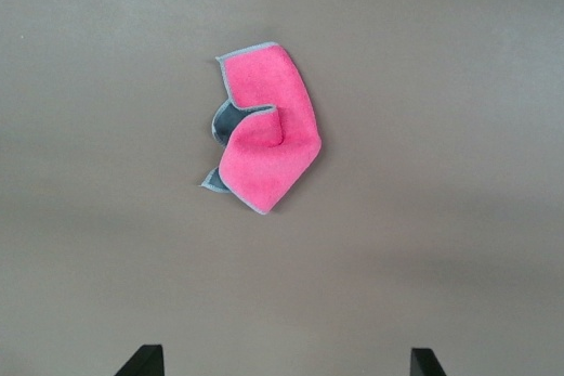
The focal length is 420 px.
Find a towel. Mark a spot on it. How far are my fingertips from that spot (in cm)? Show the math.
Where the fingertips would meet: pixel (291, 355), depth ≈ 16.4 cm
Towel: pixel (264, 125), depth ≈ 52.8 cm
Forward = object depth − fingertip depth = 52.8 − 16.4 = 36.4 cm
Right of the fingertips ≈ -5.7 cm
Down from the fingertips ≈ -15.8 cm
Straight-line distance = √(forward² + right² + down²) = √(36.4² + (-5.7)² + (-15.8)²) = 40.1 cm
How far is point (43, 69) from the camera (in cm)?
52.6
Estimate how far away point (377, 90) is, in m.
0.53
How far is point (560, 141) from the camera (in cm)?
55.1
